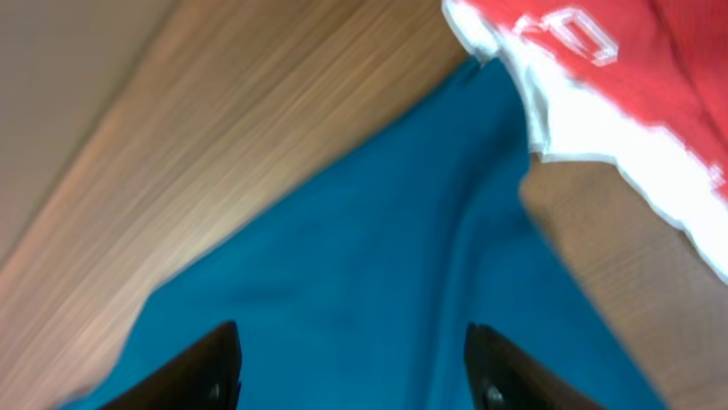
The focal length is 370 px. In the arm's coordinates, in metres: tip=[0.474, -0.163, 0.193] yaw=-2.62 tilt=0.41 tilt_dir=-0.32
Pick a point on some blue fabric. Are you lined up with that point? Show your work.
Blue fabric: at (398, 252)
Where the gripper would land: (434, 218)
Gap right in the picture ~ -0.028 m
Gap up in the picture ~ -0.029 m
Picture right, in the arm's axes = (cos(yaw), sin(yaw)) = (cos(-2.62), sin(-2.62)) = (-0.867, -0.498)
Picture up, in the arm's axes = (-sin(yaw), cos(yaw)) = (0.498, -0.867)
Move = gap right * picture right + gap up * picture up = -0.028 * (-0.867, -0.498) + (-0.029) * (0.498, -0.867) = (0.010, 0.039) m
New position = tip + move = (0.474, -0.163) + (0.010, 0.039) = (0.484, -0.124) m
Distance to move = sqrt(0.010**2 + 0.039**2) = 0.040 m
Lined up (within 0.02 m)? 0.040 >= 0.02, so no
